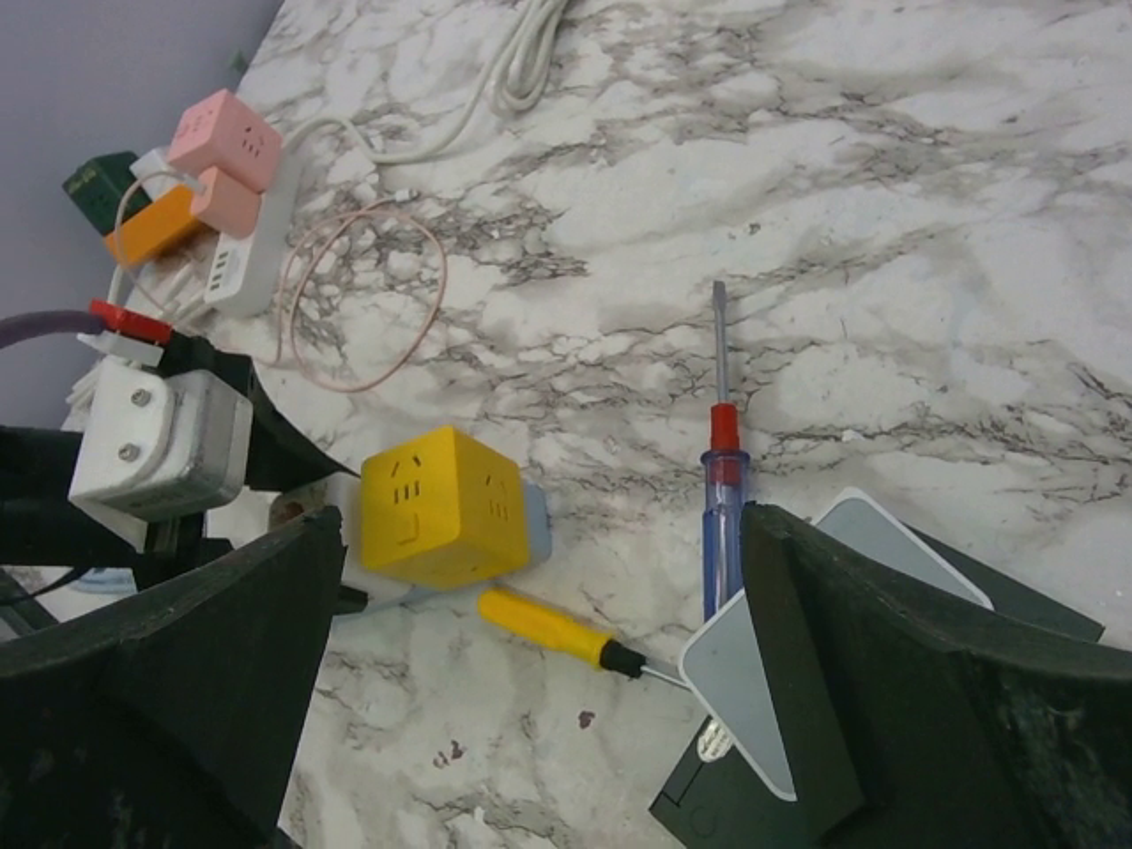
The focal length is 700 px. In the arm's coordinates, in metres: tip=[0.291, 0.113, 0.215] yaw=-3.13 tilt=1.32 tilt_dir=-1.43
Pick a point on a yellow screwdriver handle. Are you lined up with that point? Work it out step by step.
Yellow screwdriver handle: at (504, 609)
Spot straight below the gripper: (740, 618)
Offset right in the image ≈ -0.133 m
Offset up in the image ≈ 0.020 m
Image right, in the arm's axes = (cos(yaw), sin(yaw)) = (cos(-3.13), sin(-3.13)) = (-1.000, -0.012)
Image up, in the arm's axes = (-sin(yaw), cos(yaw)) = (0.012, -1.000)
Move = offset right * image right + offset up * image up = -0.133 * (-1.000, -0.012) + 0.020 * (0.012, -1.000) = (0.133, -0.018) m
Goal = tip + move = (0.291, 0.113) + (0.133, -0.018) = (0.424, 0.095) m
Length of the move = sqrt(0.133^2 + (-0.018)^2) = 0.134 m
Lined up (within 0.02 m)? 0.134 >= 0.02, so no
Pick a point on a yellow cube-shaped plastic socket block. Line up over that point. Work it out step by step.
Yellow cube-shaped plastic socket block: at (443, 496)
Spot straight below the gripper: (740, 618)
Offset right in the image ≈ -0.120 m
Offset up in the image ≈ 0.059 m
Image right, in the arm's axes = (cos(yaw), sin(yaw)) = (cos(-3.13), sin(-3.13)) = (-1.000, -0.012)
Image up, in the arm's axes = (-sin(yaw), cos(yaw)) = (0.012, -1.000)
Move = offset right * image right + offset up * image up = -0.120 * (-1.000, -0.012) + 0.059 * (0.012, -1.000) = (0.121, -0.058) m
Goal = tip + move = (0.291, 0.113) + (0.121, -0.058) = (0.412, 0.055) m
Length of the move = sqrt(0.121^2 + (-0.058)^2) = 0.134 m
Already lined up (within 0.02 m)? 0.134 >= 0.02, so no
